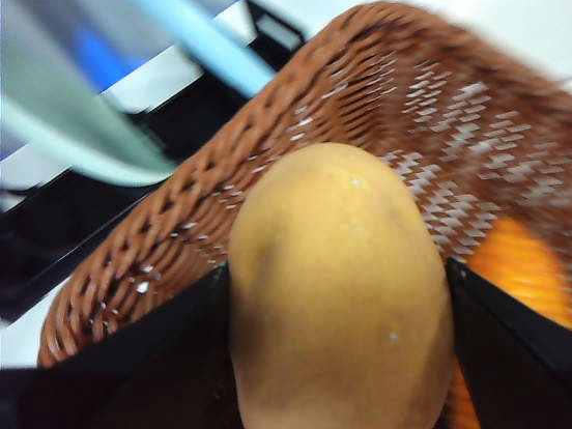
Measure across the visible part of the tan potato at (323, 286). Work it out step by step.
True size ≈ 5.3 cm
Opposite edges: (231, 289), (446, 284)
Size in the image = sqrt((446 - 231)^2 + (289 - 284)^2) = 215 px
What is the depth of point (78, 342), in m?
0.24
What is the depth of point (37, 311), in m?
0.45
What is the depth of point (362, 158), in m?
0.12
